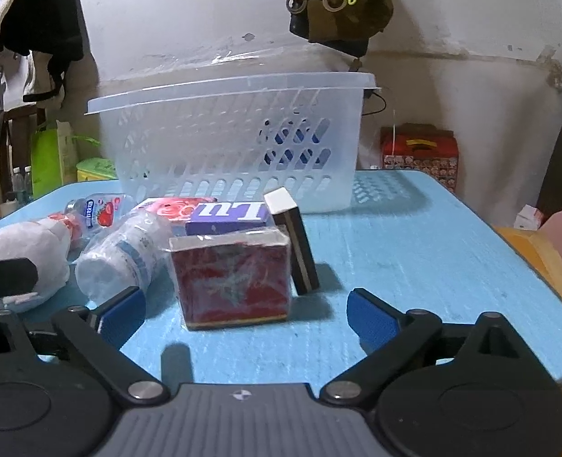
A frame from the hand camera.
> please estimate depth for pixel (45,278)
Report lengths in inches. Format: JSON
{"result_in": 6.5}
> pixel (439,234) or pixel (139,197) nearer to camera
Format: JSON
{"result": "pixel (439,234)"}
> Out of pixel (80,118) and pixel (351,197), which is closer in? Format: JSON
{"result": "pixel (351,197)"}
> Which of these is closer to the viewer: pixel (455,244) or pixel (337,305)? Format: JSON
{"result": "pixel (337,305)"}
